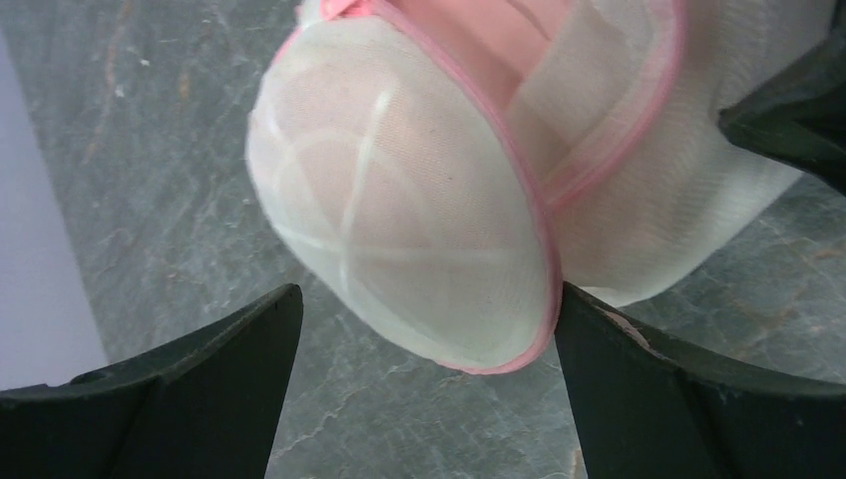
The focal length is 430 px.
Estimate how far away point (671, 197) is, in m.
0.133
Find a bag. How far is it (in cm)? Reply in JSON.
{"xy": [492, 159], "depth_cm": 12.6}
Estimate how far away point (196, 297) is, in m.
0.335
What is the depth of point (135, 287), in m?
0.385
